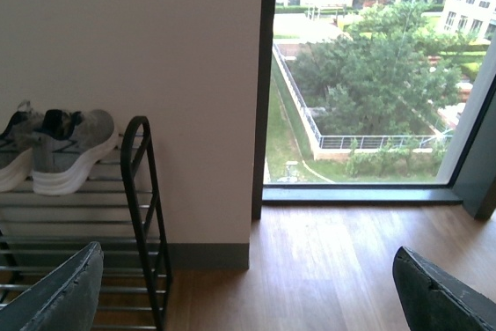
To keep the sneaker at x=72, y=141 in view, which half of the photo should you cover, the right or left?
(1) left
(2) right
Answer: (2) right
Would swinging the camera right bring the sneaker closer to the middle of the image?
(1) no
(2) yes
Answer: (1) no
